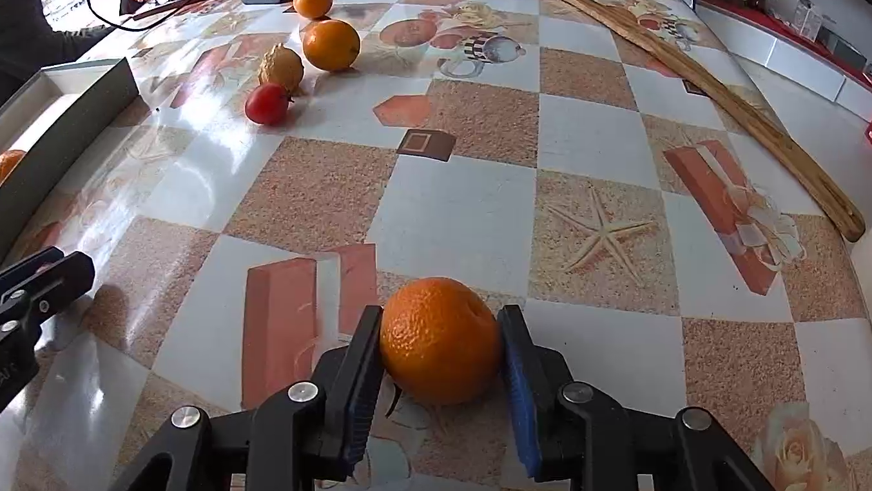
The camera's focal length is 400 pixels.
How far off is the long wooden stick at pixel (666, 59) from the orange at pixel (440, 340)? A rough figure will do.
26 cm
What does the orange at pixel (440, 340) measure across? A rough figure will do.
3 cm
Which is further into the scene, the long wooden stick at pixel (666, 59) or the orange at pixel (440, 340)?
The long wooden stick
